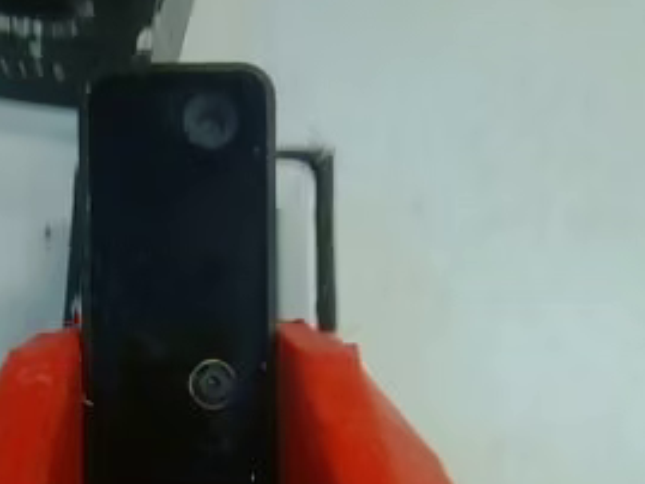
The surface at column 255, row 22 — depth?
18.1 centimetres

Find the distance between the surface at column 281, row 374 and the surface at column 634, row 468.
7.6 centimetres

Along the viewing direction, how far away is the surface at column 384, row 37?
18.2 centimetres

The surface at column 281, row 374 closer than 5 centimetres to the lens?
no

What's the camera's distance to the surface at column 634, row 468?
14.2 centimetres

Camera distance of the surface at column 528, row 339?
15.2 centimetres

